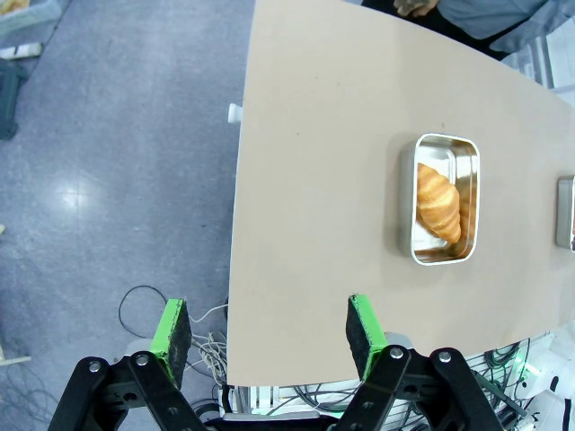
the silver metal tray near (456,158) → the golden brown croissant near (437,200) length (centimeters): 11.1
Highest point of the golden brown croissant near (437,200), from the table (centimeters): 5.1
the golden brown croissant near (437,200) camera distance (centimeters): 42.6
